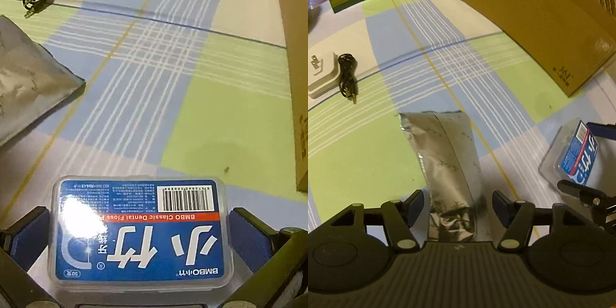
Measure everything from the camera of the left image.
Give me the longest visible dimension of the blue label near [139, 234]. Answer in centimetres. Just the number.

6.7

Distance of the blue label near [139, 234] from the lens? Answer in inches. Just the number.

5.1

